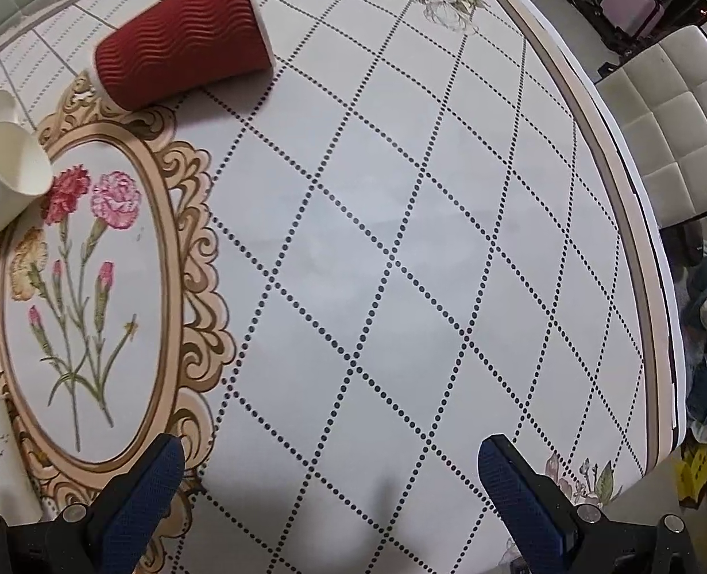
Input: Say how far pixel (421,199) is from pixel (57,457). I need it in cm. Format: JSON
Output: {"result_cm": 29.1}
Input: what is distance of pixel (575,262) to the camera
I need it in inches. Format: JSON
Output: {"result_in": 8.6}
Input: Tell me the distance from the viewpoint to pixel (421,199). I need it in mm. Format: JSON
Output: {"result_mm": 210}
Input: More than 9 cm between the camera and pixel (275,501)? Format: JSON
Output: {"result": true}
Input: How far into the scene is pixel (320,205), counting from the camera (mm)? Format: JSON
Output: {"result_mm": 201}
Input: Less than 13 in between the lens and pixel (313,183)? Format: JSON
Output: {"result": true}
